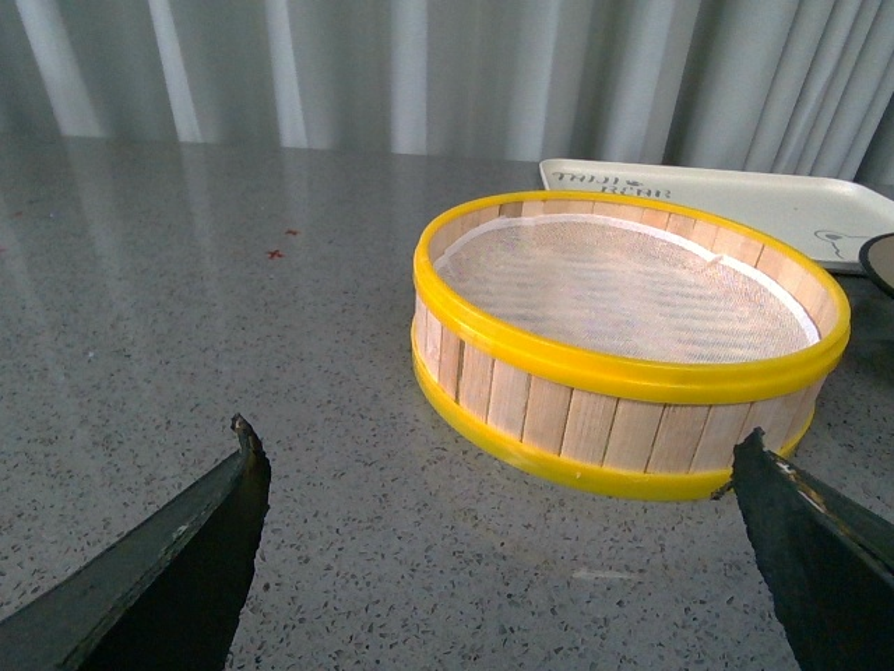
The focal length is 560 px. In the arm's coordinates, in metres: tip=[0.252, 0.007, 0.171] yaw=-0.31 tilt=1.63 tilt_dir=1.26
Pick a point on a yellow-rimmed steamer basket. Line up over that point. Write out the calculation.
Yellow-rimmed steamer basket: at (591, 420)
Where the gripper would land: below the picture
Error right in the picture ≈ 0.051 m
Error up in the picture ≈ 0.101 m
Picture right, in the arm's axes = (cos(yaw), sin(yaw)) = (cos(-0.31), sin(-0.31)) = (0.952, -0.305)
Picture up, in the arm's axes = (-sin(yaw), cos(yaw)) = (0.305, 0.952)
Move = error right × picture right + error up × picture up = 0.051 × (0.952, -0.305) + 0.101 × (0.305, 0.952) = (0.079, 0.081) m
Target = tip + move = (0.252, 0.007) + (0.079, 0.081) = (0.331, 0.088) m
Distance to move = √(0.079² + 0.081²) = 0.113 m
Lined up to begin with (within 0.02 m)? 0.113 ≥ 0.02, so no
